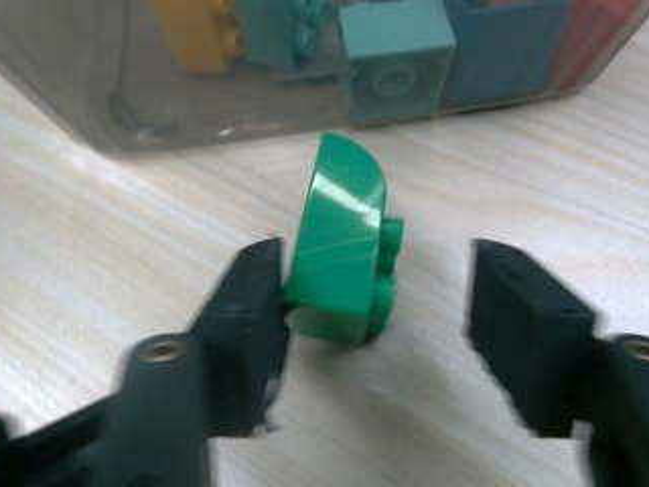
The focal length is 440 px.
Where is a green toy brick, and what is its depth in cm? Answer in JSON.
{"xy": [339, 289], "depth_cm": 8.6}
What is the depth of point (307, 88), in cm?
13.5
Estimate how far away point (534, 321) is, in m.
0.069
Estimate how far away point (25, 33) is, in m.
0.101
